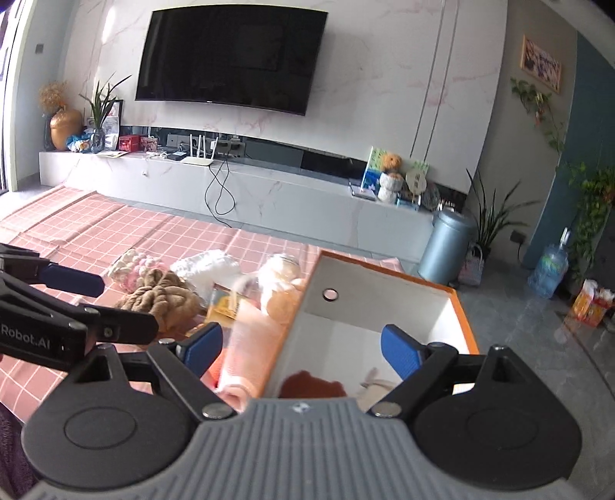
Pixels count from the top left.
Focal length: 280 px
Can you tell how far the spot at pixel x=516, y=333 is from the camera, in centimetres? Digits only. 124.2
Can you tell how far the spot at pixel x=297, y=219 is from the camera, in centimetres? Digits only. 166.7
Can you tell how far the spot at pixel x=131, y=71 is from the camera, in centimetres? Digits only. 148.8
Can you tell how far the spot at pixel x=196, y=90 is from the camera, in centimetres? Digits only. 150.0
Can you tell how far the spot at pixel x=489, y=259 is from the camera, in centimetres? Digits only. 193.0
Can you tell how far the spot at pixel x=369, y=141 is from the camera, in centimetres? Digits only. 165.8
